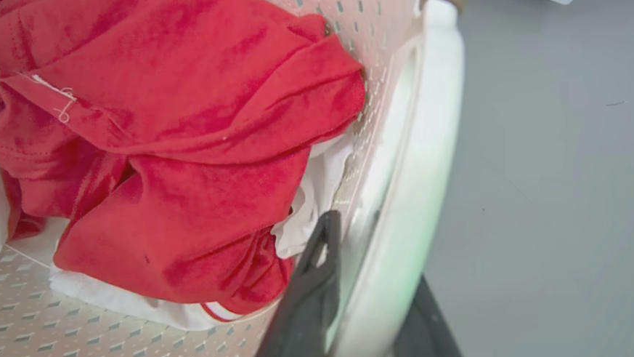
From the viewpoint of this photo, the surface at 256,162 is 202 mm away.
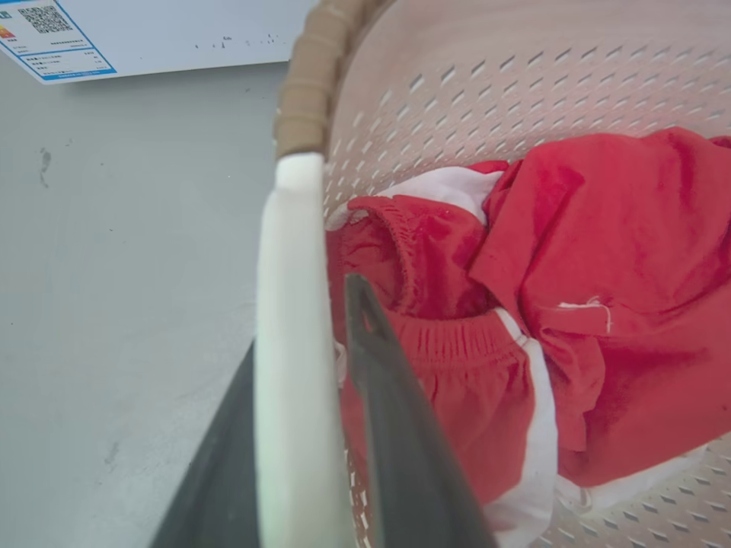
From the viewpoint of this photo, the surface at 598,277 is 211 mm away.
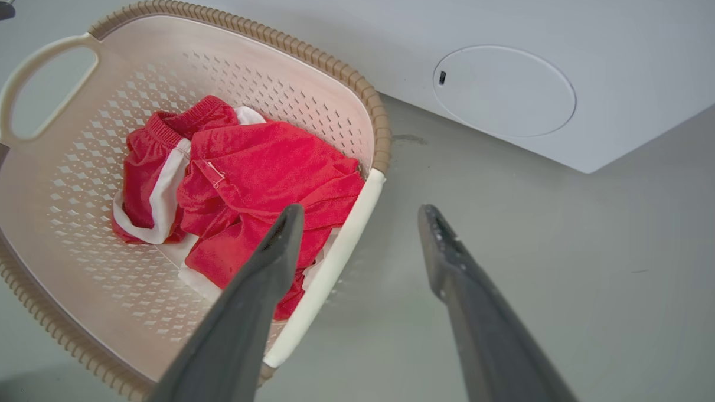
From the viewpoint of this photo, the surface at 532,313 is 289 mm away.
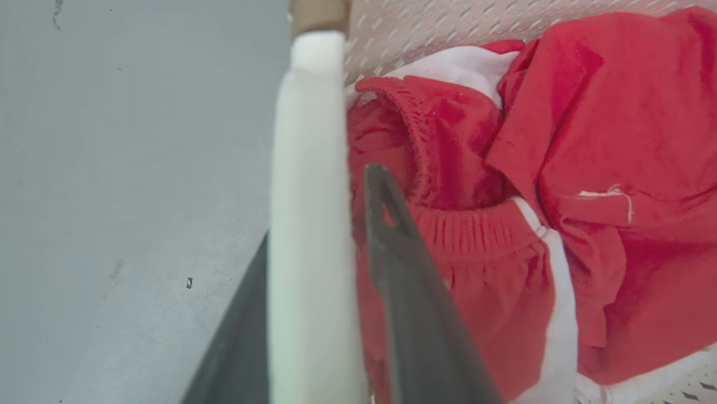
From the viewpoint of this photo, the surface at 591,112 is 217 mm away.
